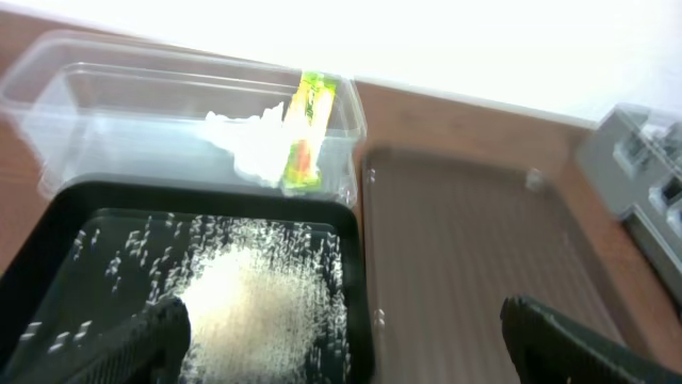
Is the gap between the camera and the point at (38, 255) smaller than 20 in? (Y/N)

Y

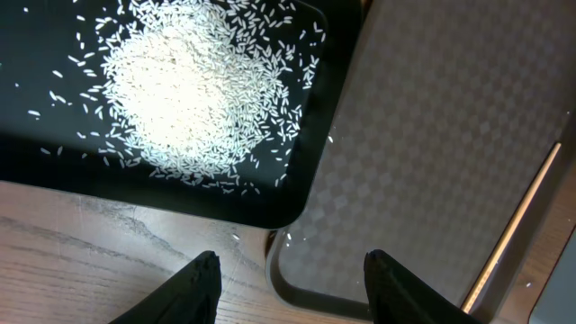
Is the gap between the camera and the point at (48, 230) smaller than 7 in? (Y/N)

N

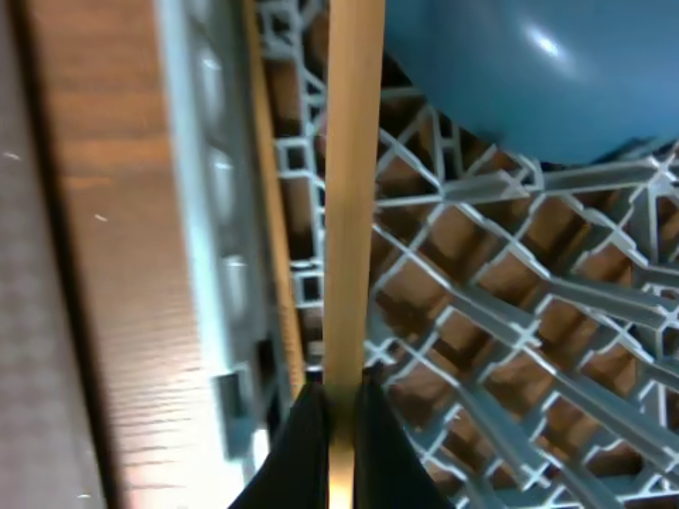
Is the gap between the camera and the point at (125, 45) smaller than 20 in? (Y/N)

Y

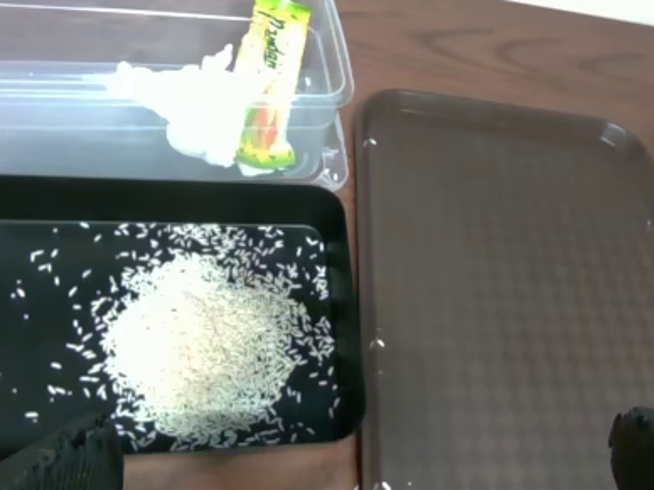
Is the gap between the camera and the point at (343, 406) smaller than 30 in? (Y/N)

Y

